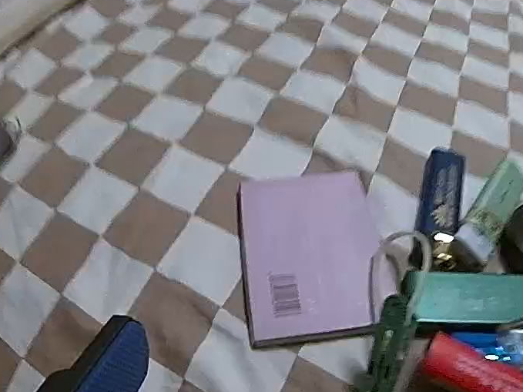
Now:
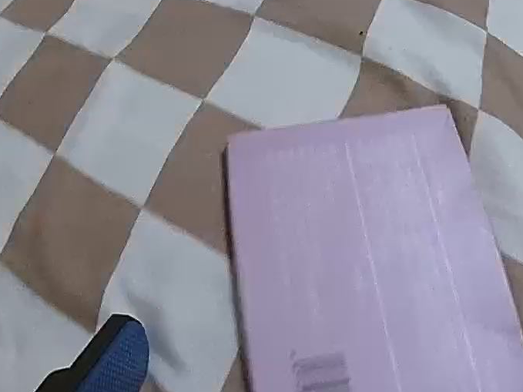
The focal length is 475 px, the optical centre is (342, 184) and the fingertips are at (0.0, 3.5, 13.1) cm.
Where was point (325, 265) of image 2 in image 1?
[288, 239]
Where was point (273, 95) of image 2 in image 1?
[265, 165]
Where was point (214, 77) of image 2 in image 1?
[233, 156]
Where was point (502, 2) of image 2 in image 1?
[401, 119]
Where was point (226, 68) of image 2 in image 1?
[239, 152]
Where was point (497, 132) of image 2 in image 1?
[385, 183]
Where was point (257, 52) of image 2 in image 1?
[256, 145]
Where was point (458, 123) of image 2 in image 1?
[362, 179]
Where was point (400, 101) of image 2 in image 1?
[332, 168]
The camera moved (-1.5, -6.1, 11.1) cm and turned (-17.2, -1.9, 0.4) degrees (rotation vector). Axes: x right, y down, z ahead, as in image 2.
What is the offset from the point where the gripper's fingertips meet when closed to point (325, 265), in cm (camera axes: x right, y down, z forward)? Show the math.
Match in image 1: (288, 239)
Lens distortion: small
Corrected for the turn = (288, 239) rotated by (17.2, 1.9, -0.4) degrees = (303, 96)
Shift in y = 96 − 265 = -169 px
Pixels from centre = 96 − 184 = -88 px
Depth = (focal length × move down − pixels from centre × move ahead) ÷ shift = (475 × (-6.1) − (-88) × 11.1) ÷ (-169) = (-2897.5 − (-976.8)) ÷ (-169) = -1920.7 ÷ (-169) = 11.4 cm
Right of the camera = (x − centre x) × depth ÷ focal length = (325 − 342) × 11.4 ÷ 475 = -0.4 cm
Down from the camera = (y − centre y) × depth ÷ focal length = (265 − 184) × 11.4 ÷ 475 = 1.9 cm
From the fingertips = (right, down, depth) − fingertips = (-0.4, 1.9, 11.4) − (0.0, 3.5, 13.1) = (-0.4, -1.6, -1.7) cm
Would the fingertips close on that exact spot? no
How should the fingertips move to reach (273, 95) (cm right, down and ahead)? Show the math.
Match in image 1: (265, 165)
Lens distortion: small
Corrected for the turn = (265, 165) rotated by (17.2, 1.9, -0.4) degrees = (276, 17)
Shift in y = 17 − 95 = -78 px
Pixels from centre = 17 − 184 = -167 px
Depth = (focal length × move down − pixels from centre × move ahead) ÷ shift = (475 × (-6.1) − (-167) × 11.1) ÷ (-78) = (-2897.5 − (-1853.7)) ÷ (-78) = -1043.8 ÷ (-78) = 13.4 cm
Right of the camera = (x − centre x) × depth ÷ focal length = (273 − 342) × 13.4 ÷ 475 = -1.9 cm
Down from the camera = (y − centre y) × depth ÷ focal length = (95 − 184) × 13.4 ÷ 475 = -2.5 cm
From the fingertips = (right, down, depth) − fingertips = (-1.9, -2.5, 13.4) − (0.0, 3.5, 13.1) = (-1.9, -6.0, 0.3) cm
Would the fingertips close on that exact spot? no
